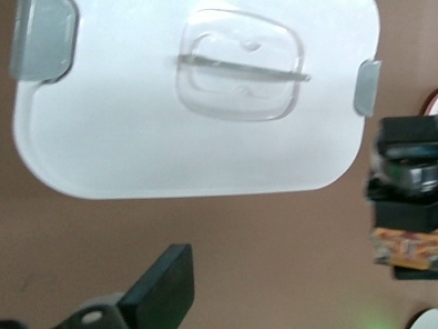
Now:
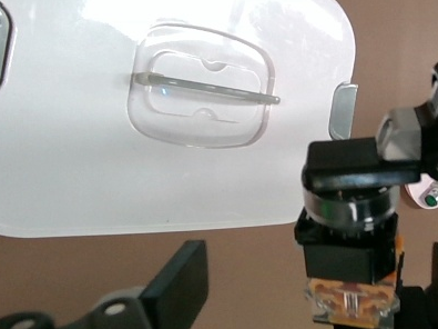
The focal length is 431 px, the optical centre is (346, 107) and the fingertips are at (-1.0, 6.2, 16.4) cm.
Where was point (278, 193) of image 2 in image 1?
[306, 162]
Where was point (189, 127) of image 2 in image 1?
[228, 102]
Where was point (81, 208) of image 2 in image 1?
[140, 174]
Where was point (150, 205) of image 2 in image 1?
[197, 172]
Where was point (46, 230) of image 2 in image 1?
[112, 193]
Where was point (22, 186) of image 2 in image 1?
[91, 155]
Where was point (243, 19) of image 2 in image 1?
[276, 2]
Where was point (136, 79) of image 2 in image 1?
[183, 60]
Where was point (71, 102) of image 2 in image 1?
[128, 82]
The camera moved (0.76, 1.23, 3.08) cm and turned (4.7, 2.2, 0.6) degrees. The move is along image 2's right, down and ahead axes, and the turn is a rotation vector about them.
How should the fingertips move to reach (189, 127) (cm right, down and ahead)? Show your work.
Same point in image 1: (228, 102)
Lens distortion: small
Corrected for the turn = (228, 102) rotated by (-4.7, -2.2, -0.6) degrees = (210, 139)
Disparity in x = 210 - 189 = 21 px
Pixels from centre = 210 - 346 = -136 px
Depth = (focal length * move right - pixels from centre * move ahead) / disparity = (431 * 0.76 - (-136) * 3.08) / 21 = (327.56 - (-418.88)) / 21 = 746.44 / 21 = 35.5 cm
Right of the camera = (x - centre x) * depth / focal length = (189 - 346) * 35.5 / 431 = -12.9 cm
Down from the camera = (y - centre y) * depth / focal length = (127 - 107) * 35.5 / 431 = 1.6 cm
Offset = (right, down, depth) - fingertips = (-12.9, 1.6, 35.5) - (-1.0, 6.2, 16.4) = (-11.9, -4.6, 19.1) cm
Between the fingers? no
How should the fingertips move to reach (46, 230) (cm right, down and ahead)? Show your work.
Same point in image 1: (112, 193)
Lens distortion: small
Corrected for the turn = (112, 193) rotated by (-4.7, -2.2, -0.6) degrees = (86, 236)
Disparity in x = 86 - 46 = 40 px
Pixels from centre = 86 - 346 = -260 px
Depth = (focal length * move right - pixels from centre * move ahead) / disparity = (431 * 0.76 - (-260) * 3.08) / 40 = (327.56 - (-800.8)) / 40 = 1128.36 / 40 = 28.2 cm
Right of the camera ≈ -19.9 cm
Down from the camera ≈ 8.2 cm
Offset = (right, down, depth) - fingertips = (-19.9, 8.2, 28.2) - (-1.0, 6.2, 16.4) = (-18.9, 2.0, 11.8) cm
Between the fingers? no
